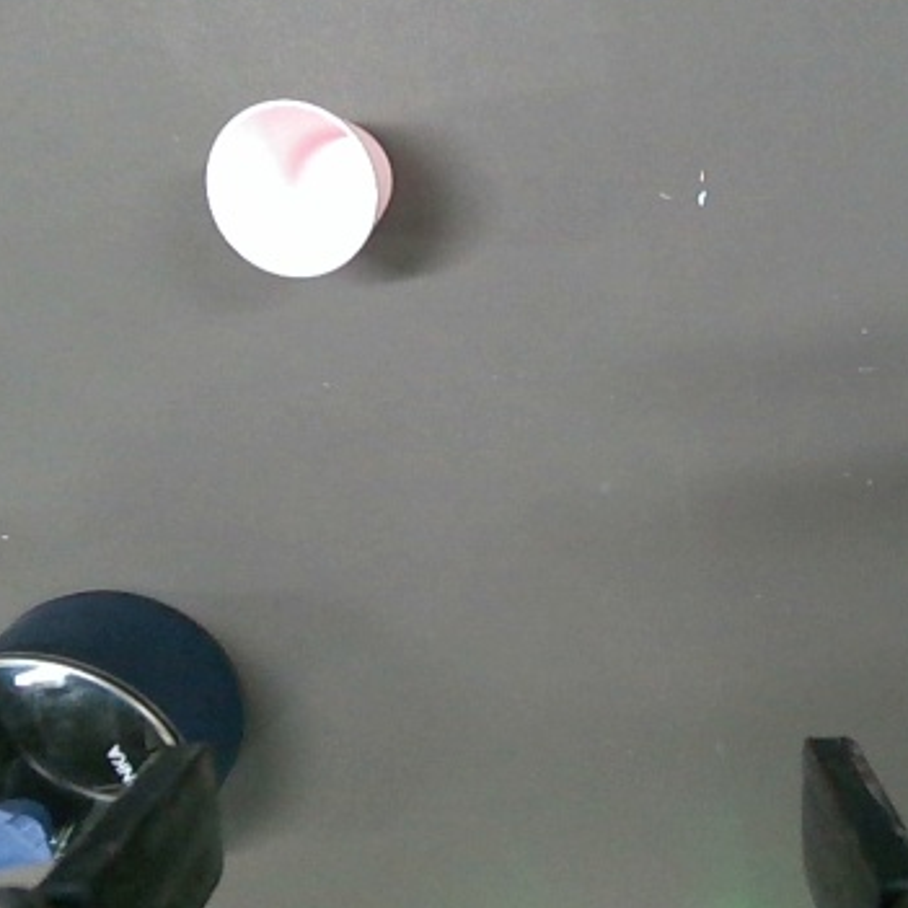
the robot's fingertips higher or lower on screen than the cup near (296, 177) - Lower.
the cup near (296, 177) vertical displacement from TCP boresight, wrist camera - Up 15.8 centimeters.
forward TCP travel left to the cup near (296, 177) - 35.8 centimeters.
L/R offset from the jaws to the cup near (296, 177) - Left 13.3 centimeters.
